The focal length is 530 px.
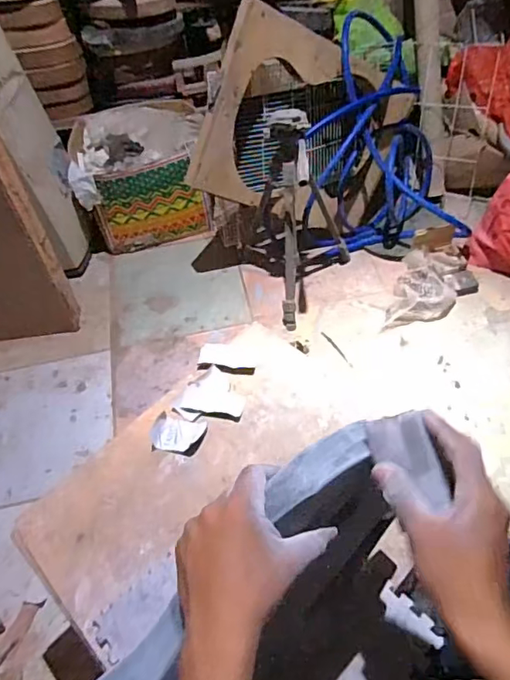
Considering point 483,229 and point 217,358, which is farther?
point 483,229

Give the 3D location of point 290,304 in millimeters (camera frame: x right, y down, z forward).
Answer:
(96, -96, 1445)

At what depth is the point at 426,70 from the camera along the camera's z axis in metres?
1.510

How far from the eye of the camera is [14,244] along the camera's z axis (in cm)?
138.6

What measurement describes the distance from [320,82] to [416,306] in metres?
0.621

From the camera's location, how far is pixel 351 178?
1.509 m

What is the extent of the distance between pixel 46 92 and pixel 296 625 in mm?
1702

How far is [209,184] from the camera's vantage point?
131.6 cm

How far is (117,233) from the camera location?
1.624 metres

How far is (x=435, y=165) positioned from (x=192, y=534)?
1533 mm

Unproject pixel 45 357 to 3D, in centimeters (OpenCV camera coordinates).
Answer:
(-57.7, 4.8, 145.1)

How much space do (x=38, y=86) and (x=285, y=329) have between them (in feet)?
3.553

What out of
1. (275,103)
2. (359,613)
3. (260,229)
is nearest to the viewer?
(359,613)

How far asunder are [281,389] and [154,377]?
61.5 cm

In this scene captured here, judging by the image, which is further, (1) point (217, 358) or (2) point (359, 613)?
(1) point (217, 358)

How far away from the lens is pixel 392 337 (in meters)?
1.396

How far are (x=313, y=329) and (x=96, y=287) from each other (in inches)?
26.62

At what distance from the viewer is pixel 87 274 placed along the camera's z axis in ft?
5.342

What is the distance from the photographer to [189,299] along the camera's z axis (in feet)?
5.106

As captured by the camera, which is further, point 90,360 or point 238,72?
point 90,360

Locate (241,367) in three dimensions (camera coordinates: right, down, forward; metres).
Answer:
(-0.023, 0.046, 0.884)

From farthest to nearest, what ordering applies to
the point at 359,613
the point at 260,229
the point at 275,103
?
the point at 260,229, the point at 275,103, the point at 359,613

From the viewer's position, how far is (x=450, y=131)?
157.4 centimetres
